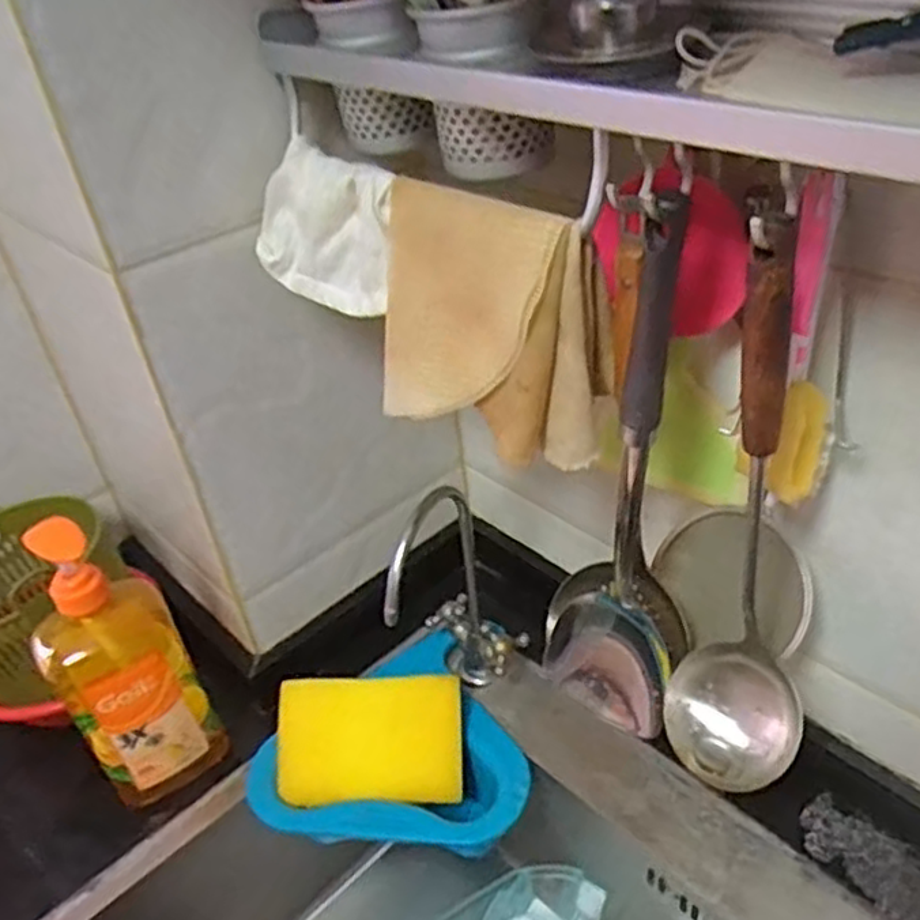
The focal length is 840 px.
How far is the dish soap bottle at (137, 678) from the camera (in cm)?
65.9
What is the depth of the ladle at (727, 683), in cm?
44.6
